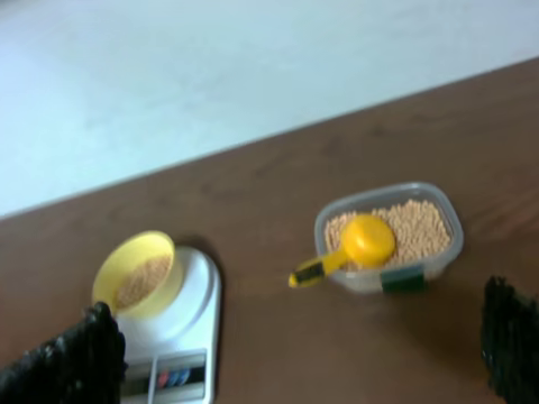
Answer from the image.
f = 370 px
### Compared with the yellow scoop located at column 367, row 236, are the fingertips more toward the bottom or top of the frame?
The fingertips are nearer the bottom of the frame than the yellow scoop located at column 367, row 236.

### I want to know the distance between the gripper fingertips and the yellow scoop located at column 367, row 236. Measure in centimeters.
Approximately 33.2 cm.

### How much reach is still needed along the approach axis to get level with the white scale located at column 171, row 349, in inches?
About 10.2 in.

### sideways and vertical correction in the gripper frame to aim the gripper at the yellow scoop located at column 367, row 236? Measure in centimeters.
Go 8.8 cm right and 13.8 cm down.

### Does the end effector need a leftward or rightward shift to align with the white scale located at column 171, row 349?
Hmm, left.

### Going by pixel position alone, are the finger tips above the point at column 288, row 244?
No.

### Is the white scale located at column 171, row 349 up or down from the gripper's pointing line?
Go down.

